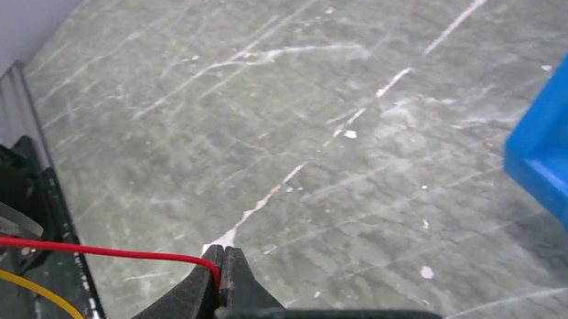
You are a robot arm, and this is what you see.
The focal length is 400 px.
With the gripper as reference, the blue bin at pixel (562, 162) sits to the right.
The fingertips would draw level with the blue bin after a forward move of four centimetres.
